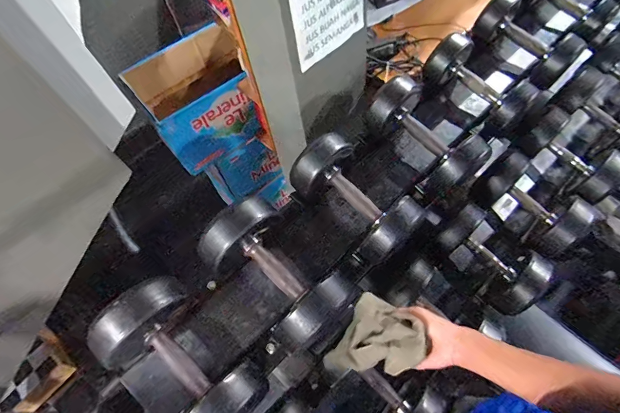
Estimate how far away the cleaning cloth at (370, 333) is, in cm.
55.3
